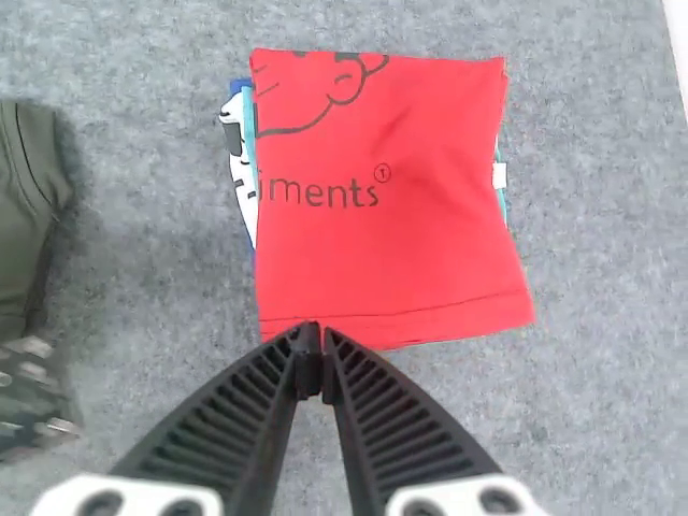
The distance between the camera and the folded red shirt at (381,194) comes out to 10.8 in.
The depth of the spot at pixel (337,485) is 12.3 in.
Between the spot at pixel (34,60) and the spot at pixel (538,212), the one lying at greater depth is the spot at pixel (538,212).
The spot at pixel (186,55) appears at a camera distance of 12.4 in.
